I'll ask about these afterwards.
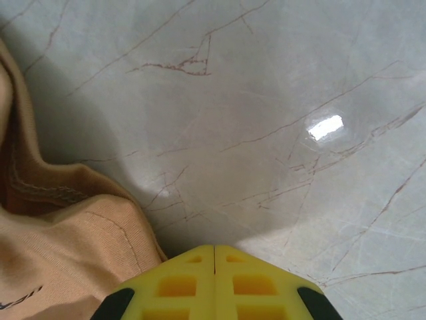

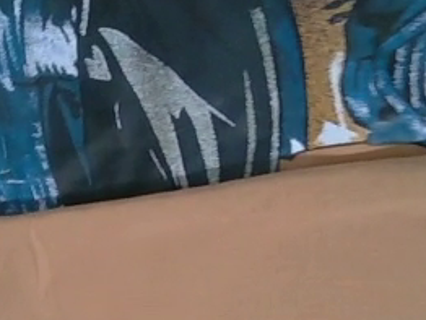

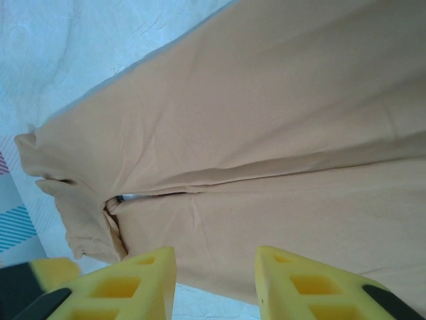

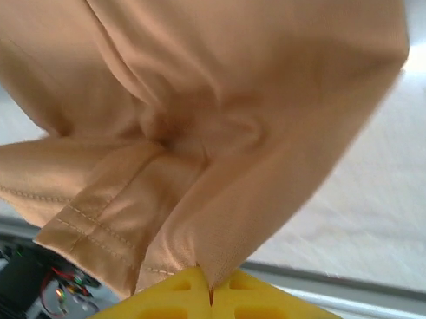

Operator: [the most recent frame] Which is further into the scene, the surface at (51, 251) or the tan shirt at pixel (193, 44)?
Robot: surface at (51, 251)
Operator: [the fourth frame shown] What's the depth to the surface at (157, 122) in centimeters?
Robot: 16.7
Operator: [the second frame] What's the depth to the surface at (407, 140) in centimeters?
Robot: 16.4
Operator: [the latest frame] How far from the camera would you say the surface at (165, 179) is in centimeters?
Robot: 15.4
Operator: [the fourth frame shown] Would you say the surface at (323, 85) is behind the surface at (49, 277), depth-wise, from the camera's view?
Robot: No
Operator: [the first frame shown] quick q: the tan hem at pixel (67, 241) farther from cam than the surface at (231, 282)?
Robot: Yes
